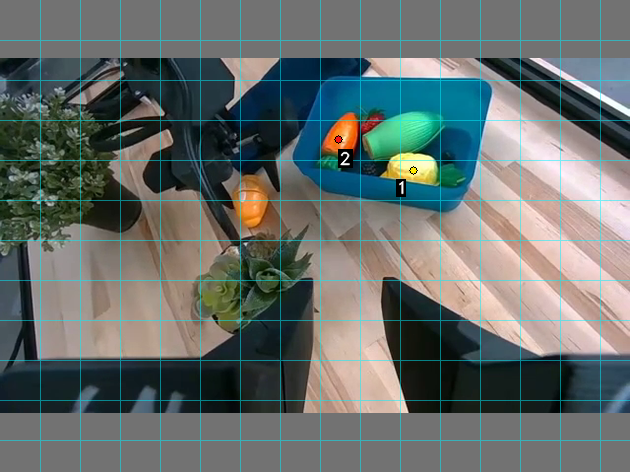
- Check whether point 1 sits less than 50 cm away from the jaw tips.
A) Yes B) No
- A
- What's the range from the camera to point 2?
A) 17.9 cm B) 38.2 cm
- B
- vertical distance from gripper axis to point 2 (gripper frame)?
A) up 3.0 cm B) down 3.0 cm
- A
